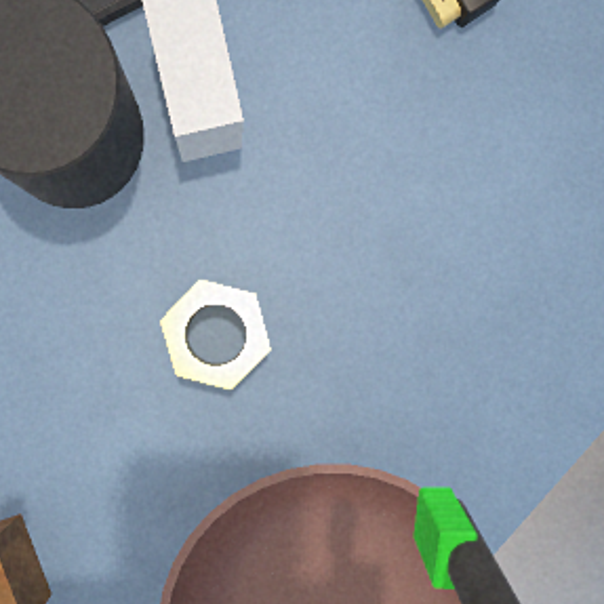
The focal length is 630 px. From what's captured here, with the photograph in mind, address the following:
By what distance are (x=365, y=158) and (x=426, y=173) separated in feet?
0.072

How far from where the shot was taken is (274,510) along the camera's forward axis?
0.694ft

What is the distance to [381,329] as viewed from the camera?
227mm

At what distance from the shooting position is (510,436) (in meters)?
0.231

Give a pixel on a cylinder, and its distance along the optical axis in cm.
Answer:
[38,93], 17.0 cm

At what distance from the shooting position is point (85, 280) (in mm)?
216

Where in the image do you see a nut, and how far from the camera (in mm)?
[179,346], 202 mm

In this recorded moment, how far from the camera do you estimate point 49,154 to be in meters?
0.170

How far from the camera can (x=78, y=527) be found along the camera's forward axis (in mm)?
212

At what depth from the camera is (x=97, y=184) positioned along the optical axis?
19.6cm

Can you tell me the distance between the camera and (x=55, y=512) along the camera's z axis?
21.1cm

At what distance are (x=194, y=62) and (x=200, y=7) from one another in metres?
0.015

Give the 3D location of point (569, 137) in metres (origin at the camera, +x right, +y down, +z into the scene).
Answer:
(0.092, -0.055, 0.237)

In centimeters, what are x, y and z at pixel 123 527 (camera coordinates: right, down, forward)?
(-6.5, 8.1, 21.4)
